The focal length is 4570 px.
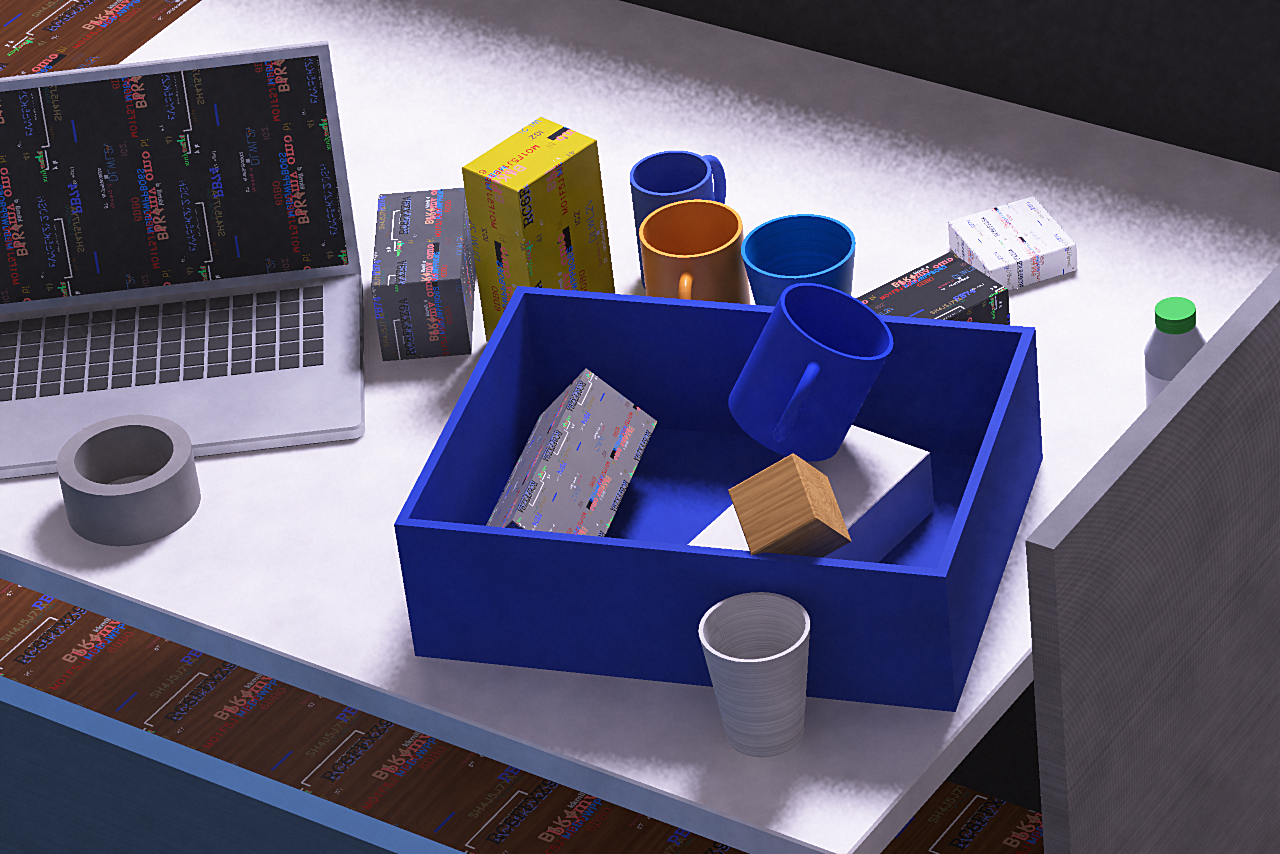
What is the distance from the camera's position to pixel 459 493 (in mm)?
3341

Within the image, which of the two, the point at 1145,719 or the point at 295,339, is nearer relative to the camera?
the point at 1145,719

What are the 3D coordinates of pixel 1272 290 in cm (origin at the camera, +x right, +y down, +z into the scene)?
(41.3, -8.9, 298.3)

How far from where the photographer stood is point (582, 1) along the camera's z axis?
13.220 feet

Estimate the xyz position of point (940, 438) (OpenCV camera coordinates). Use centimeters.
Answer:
(22.5, 0.9, 342.5)

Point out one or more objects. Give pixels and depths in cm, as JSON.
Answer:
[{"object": "cube", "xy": [789, 511], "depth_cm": 315.6}]

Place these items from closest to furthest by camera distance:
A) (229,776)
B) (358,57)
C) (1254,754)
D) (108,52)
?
1. (229,776)
2. (1254,754)
3. (358,57)
4. (108,52)

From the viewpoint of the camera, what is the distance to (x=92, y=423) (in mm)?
3556

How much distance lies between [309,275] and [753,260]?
15.24 inches

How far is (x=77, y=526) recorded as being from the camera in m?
3.45

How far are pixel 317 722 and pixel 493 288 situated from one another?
40.98 inches

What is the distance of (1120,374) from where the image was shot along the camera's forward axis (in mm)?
3497

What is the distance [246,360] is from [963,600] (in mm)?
704

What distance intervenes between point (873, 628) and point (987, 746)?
3.753 feet

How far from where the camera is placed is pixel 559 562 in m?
3.21

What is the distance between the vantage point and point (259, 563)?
3409 mm

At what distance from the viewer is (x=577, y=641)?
10.658 feet

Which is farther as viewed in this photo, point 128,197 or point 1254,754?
point 128,197
